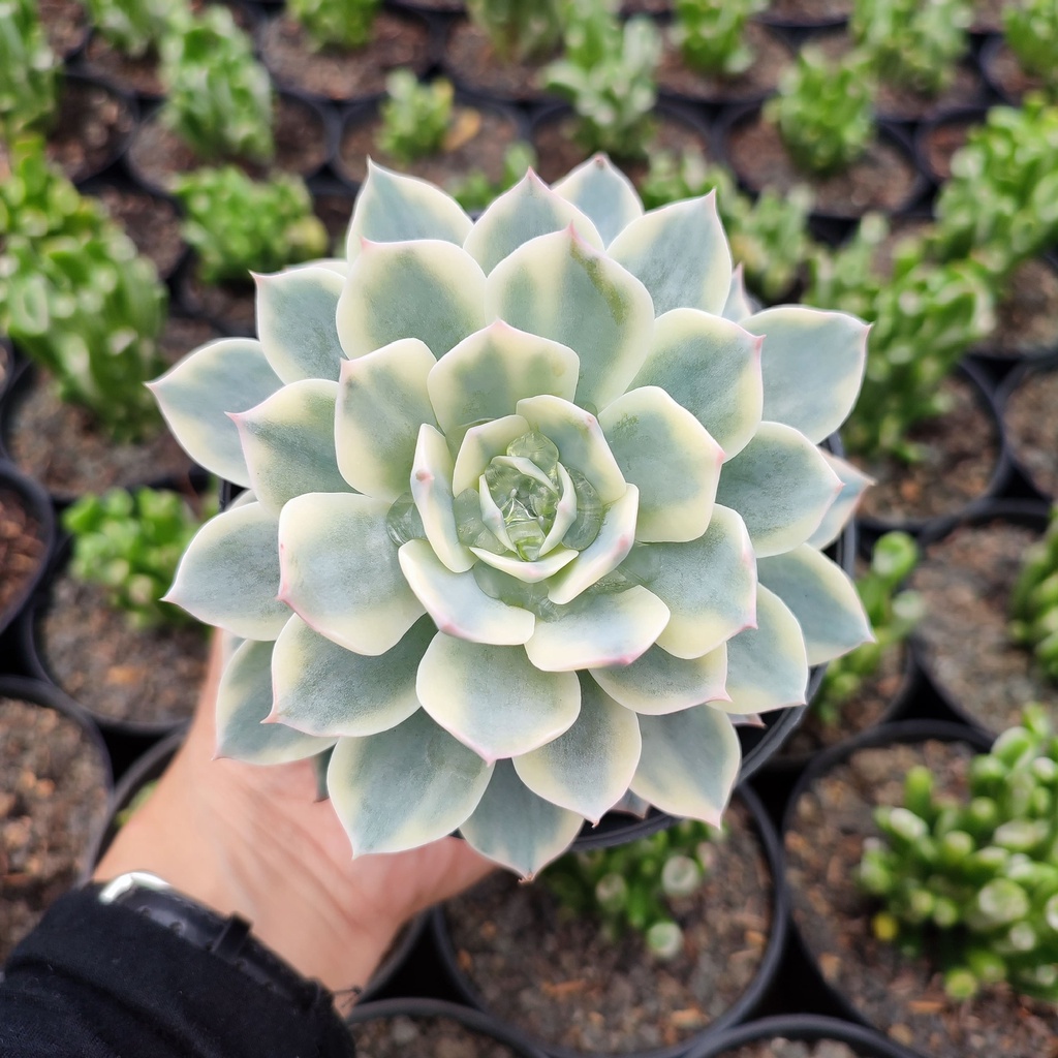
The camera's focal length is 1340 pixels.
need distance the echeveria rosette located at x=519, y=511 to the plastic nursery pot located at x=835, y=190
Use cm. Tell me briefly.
Roughly 44.4 cm.
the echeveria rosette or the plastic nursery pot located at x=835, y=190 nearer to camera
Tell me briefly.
Looks like the echeveria rosette.
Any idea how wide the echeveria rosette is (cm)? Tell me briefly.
My estimate is 17.1 cm.
